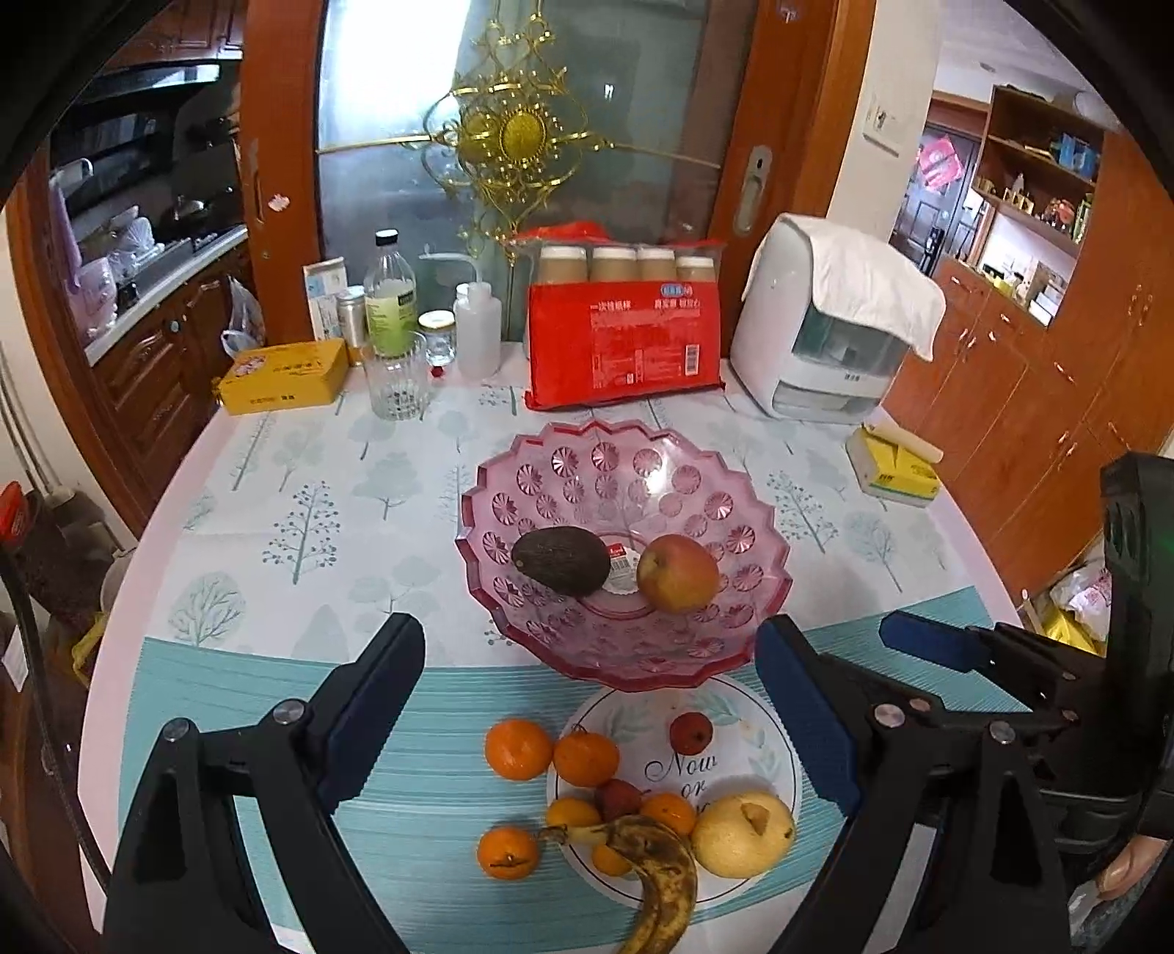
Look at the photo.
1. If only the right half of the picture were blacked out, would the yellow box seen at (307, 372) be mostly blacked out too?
no
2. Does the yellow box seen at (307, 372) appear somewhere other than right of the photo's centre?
yes
